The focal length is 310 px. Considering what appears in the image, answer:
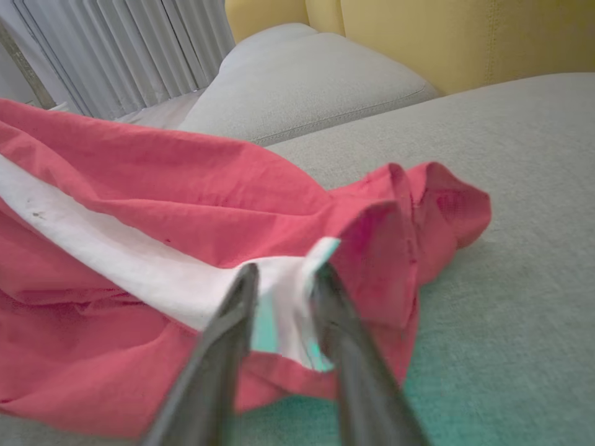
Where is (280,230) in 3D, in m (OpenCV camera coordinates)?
(-0.007, 0.003, 0.131)

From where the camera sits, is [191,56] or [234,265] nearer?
[234,265]

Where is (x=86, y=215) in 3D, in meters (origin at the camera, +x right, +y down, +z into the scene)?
(-0.103, -0.004, 0.143)

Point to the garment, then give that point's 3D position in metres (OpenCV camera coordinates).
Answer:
(133,186), at (-0.092, -0.021, 0.169)

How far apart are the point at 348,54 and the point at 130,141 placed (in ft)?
2.549

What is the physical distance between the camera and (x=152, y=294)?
12.2 cm

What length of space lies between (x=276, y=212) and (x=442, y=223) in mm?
77

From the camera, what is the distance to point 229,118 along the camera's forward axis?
2.021 ft

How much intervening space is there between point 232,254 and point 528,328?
0.136 meters

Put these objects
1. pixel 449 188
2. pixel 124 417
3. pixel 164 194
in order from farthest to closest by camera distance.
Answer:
pixel 164 194 → pixel 449 188 → pixel 124 417

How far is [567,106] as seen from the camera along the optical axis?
28.6 centimetres

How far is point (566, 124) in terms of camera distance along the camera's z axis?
0.258 meters

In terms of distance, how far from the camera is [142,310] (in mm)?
157

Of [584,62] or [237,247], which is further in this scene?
[584,62]

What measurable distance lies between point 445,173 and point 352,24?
4.211 ft

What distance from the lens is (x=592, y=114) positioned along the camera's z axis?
0.865 feet

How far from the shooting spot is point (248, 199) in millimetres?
152

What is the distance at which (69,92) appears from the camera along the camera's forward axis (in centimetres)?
326.1
